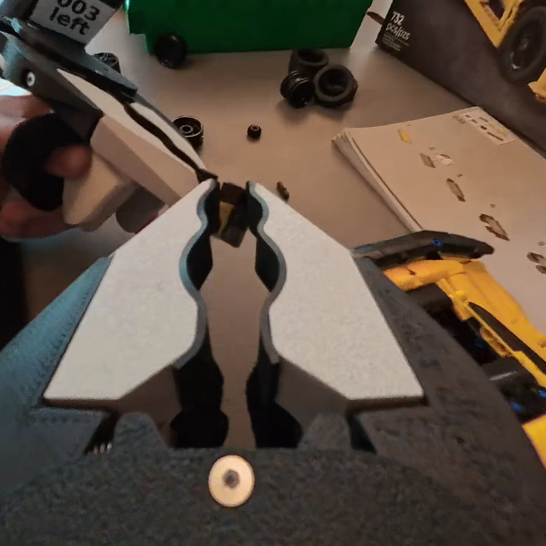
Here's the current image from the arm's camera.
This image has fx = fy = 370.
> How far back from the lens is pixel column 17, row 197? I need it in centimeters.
~19.3cm
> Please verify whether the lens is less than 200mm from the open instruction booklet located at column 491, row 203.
No
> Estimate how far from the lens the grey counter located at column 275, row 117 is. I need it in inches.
~14.2in
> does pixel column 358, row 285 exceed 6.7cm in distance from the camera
Yes
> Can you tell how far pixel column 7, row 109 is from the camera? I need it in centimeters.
~17.6cm
